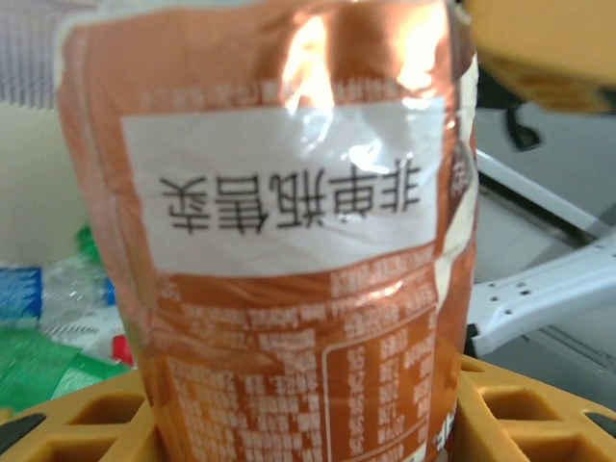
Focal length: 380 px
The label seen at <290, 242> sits 5.0 centimeters from the camera.
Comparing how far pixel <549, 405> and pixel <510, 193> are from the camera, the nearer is pixel <549, 405>.
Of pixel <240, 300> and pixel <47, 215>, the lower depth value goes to pixel <240, 300>.
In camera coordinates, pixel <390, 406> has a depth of 5.6 centimeters.
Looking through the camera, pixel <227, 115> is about 4.7 centimeters away.
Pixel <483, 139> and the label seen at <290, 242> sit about 70.1 centimeters from each other.
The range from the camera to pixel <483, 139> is 65.5 centimeters.
